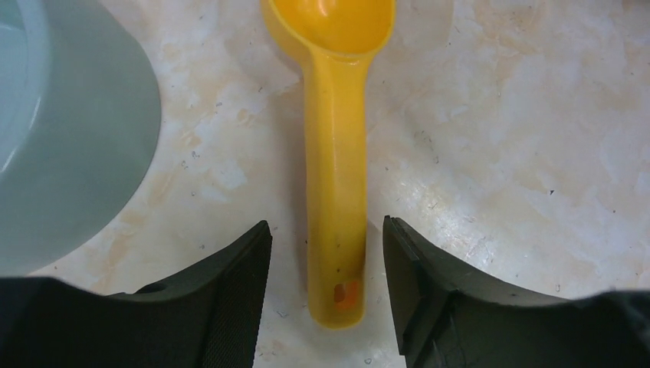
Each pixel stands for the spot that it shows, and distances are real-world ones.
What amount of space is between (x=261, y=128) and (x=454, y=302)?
12.7 centimetres

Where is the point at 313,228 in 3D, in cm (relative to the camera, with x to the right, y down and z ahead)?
(-0.7, 1.9, 14.3)

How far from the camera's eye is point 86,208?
0.14 metres

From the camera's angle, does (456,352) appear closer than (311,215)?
Yes

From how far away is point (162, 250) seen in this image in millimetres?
157

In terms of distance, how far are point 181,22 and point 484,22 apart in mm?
166

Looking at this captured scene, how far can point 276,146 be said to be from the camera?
0.548 ft

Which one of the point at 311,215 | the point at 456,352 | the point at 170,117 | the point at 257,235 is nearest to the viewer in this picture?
the point at 456,352

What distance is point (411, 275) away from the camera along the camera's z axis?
0.10m

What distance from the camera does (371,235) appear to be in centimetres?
16.4

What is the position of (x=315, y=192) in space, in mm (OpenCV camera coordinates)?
(-6, 3, 141)

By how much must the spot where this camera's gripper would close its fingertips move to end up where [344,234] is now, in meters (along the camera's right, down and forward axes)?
(0.006, 0.002, -0.012)

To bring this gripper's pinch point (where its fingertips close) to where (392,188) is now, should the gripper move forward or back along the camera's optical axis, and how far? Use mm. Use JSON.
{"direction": "forward", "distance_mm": 19}

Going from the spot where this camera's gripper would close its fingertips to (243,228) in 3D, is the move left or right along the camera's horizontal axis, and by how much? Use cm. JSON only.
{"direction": "left", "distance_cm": 4.2}

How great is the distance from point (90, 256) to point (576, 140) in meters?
0.26

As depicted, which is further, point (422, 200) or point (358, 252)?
point (422, 200)

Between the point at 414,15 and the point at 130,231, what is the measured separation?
18.5 cm

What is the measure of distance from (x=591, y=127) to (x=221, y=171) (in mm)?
199

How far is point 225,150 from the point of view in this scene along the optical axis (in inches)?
6.51

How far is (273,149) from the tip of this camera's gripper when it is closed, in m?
0.05

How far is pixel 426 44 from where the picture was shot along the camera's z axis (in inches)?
7.09

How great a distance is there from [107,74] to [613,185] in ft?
0.83

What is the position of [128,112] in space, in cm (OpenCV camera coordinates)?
(-9.0, -3.2, 14.6)

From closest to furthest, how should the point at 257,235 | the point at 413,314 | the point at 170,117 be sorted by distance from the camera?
the point at 413,314
the point at 257,235
the point at 170,117

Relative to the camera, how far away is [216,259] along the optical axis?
0.10 meters

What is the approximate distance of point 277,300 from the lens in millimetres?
157
